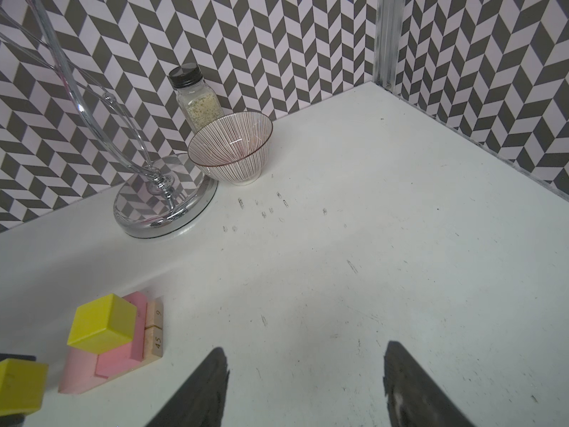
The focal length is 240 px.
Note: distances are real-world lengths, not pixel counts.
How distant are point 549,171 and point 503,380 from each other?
0.923 feet

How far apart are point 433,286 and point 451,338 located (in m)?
0.042

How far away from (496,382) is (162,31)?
51.1 cm

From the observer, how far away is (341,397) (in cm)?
16.6

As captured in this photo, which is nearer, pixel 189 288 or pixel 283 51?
pixel 189 288

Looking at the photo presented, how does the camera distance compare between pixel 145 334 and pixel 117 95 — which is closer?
pixel 145 334

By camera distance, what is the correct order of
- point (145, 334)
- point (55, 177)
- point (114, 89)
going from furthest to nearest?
1. point (55, 177)
2. point (114, 89)
3. point (145, 334)

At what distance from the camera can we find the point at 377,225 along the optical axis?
0.836 ft

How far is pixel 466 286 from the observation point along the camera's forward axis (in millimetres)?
194

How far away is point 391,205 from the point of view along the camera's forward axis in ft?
0.881

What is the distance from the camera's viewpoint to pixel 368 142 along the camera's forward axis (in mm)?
350

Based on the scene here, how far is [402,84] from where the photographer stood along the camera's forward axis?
489 millimetres

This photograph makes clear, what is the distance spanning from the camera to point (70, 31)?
0.333 metres

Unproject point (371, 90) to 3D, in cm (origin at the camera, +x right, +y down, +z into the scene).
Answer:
(16.4, -21.3, 44.4)

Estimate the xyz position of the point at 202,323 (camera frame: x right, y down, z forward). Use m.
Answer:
(-0.078, 0.101, 0.230)

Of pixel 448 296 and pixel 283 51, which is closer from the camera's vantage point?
pixel 448 296

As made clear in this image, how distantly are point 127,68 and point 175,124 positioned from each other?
8.9 centimetres

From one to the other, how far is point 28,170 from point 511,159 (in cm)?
72.2

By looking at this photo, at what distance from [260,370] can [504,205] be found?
28.5 centimetres

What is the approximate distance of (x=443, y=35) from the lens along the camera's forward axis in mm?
371

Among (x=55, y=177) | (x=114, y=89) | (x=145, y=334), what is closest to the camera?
(x=145, y=334)

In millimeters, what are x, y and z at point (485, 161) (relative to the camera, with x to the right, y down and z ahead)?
(246, -60, 278)

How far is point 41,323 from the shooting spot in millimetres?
278
